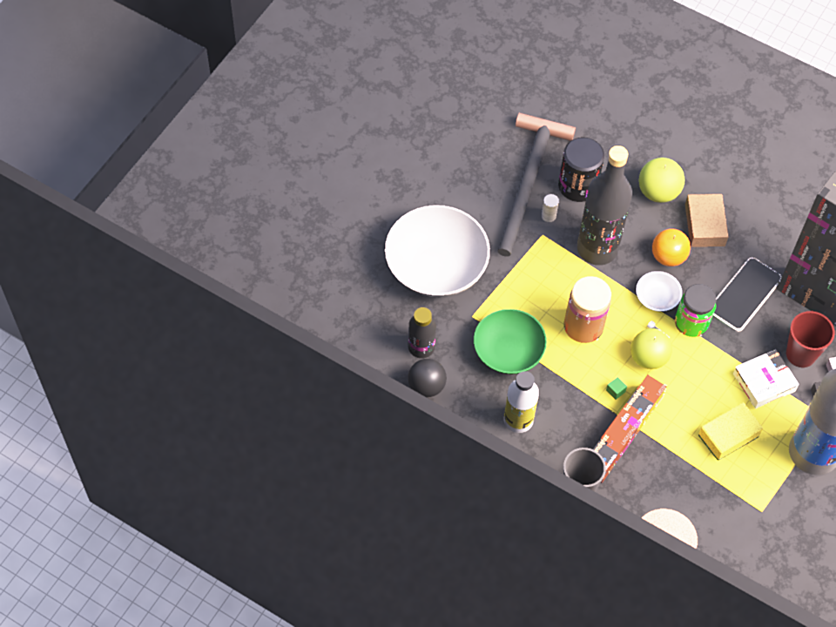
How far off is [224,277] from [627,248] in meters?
0.73

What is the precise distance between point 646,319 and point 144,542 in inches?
53.55

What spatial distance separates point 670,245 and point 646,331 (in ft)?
0.61

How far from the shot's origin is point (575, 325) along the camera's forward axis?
2.83 m

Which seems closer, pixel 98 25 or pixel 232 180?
pixel 232 180

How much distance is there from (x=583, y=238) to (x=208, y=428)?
743mm

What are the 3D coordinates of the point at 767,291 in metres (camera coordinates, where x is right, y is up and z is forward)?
(0.627, 0.040, 2.929)

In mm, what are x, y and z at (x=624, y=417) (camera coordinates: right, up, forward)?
(350, -176, 2760)

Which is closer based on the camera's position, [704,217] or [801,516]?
[801,516]

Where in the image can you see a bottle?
[421, 333]

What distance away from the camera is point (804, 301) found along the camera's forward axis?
2.91 meters

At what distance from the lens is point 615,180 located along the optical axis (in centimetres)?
275.6

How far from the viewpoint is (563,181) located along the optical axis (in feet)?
9.81

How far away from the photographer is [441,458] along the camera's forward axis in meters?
2.35

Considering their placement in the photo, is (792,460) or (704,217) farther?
(704,217)

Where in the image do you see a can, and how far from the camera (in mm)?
(580, 167), 2928 mm

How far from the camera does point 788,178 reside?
10.032ft

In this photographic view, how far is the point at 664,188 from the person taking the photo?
2967 mm

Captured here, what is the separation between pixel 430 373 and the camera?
9.096ft
